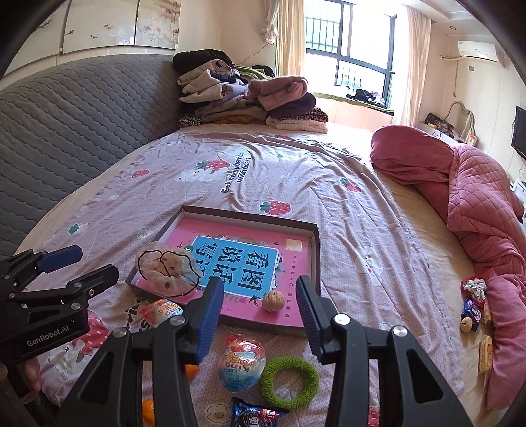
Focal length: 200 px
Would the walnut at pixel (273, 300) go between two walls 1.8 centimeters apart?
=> no
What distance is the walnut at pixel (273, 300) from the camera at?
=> 10.5 inches
